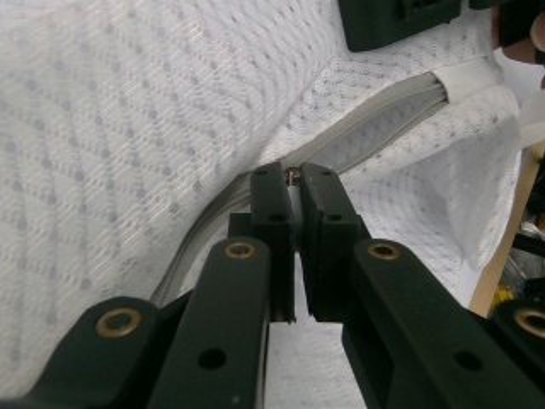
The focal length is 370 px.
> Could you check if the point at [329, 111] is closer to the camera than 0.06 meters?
no
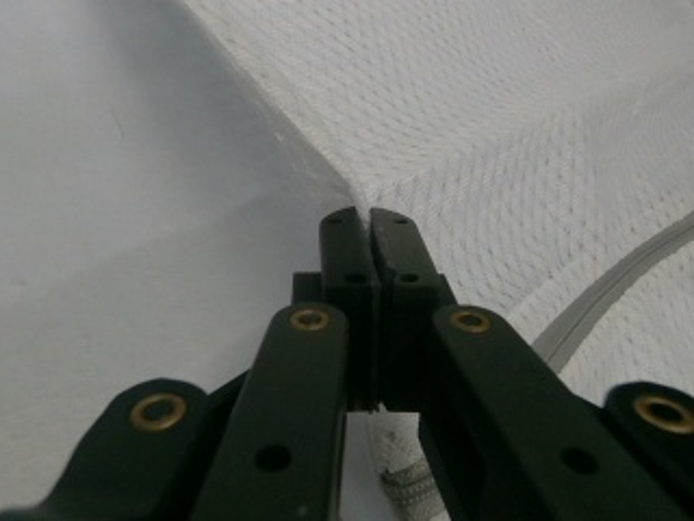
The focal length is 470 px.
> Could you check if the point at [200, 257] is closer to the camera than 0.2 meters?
yes
